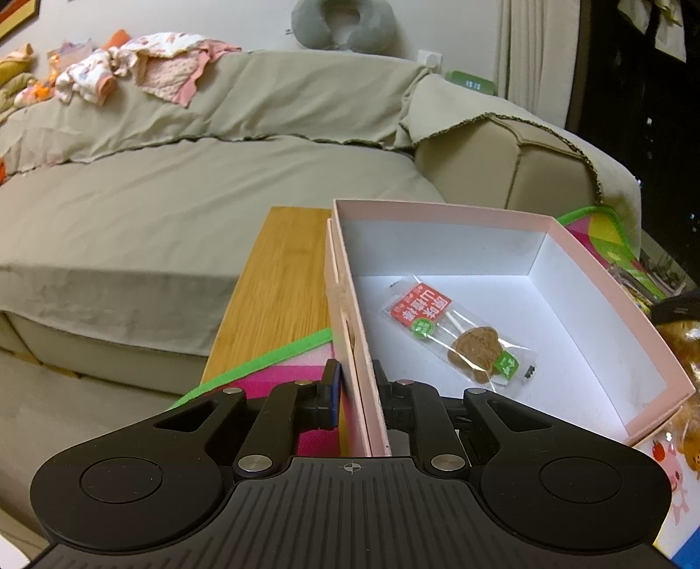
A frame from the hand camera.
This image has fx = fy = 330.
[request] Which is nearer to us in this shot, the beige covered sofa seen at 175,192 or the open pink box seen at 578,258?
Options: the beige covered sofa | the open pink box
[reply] the open pink box
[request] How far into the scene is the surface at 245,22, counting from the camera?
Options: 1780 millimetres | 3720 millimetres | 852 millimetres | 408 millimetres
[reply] 852 millimetres
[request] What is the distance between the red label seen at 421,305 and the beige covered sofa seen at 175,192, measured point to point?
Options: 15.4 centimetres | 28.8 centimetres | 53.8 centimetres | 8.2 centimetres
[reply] 53.8 centimetres
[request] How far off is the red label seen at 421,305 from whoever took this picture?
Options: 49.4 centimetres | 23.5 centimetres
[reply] 23.5 centimetres
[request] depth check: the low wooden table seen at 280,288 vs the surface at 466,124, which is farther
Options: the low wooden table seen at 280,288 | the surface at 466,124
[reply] the surface at 466,124
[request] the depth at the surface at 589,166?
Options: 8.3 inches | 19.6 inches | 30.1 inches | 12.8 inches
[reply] 12.8 inches
